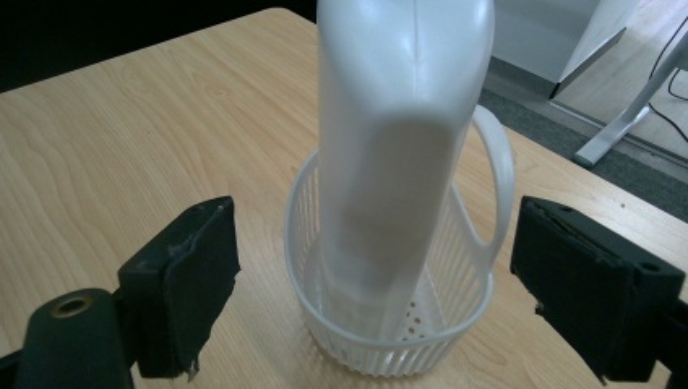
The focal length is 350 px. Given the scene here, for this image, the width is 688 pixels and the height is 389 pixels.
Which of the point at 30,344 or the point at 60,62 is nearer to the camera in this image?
the point at 30,344

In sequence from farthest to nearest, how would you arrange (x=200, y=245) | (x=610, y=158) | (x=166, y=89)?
(x=610, y=158) > (x=166, y=89) > (x=200, y=245)

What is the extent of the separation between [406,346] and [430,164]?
102 millimetres

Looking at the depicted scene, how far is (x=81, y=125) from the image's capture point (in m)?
0.373

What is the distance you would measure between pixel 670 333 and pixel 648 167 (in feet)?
4.805

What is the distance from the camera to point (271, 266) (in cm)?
26.6

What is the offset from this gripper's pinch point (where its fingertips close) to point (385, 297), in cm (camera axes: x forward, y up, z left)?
(4.3, -3.9, -1.0)

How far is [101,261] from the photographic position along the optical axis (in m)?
0.267

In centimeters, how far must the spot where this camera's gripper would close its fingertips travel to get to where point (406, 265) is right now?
3.4

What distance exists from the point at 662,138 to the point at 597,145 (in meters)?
0.291

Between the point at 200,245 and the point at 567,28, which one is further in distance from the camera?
the point at 567,28

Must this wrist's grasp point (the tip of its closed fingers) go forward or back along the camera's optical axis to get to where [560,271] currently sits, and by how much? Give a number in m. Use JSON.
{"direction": "back", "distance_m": 0.035}

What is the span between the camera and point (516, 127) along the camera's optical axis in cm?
130.2

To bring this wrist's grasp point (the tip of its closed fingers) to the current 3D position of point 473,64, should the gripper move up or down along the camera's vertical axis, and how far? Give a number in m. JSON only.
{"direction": "up", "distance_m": 0.036}

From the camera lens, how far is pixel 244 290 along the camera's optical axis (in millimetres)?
253

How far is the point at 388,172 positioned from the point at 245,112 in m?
0.331

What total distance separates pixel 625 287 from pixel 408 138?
50 millimetres

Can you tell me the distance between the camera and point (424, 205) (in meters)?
0.105

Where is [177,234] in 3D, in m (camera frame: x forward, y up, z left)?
(0.074, -0.009, 0.035)

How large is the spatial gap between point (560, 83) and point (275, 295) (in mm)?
1528

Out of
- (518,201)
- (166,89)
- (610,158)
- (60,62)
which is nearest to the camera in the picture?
(518,201)

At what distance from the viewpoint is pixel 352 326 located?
0.605 feet

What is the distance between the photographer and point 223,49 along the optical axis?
18.90 inches

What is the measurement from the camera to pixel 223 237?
3.32 inches

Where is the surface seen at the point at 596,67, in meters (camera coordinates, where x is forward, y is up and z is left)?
(1.545, 0.561, -1.117)

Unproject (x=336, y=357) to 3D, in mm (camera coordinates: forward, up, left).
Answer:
(208, -97, 4)

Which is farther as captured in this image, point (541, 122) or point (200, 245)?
point (541, 122)
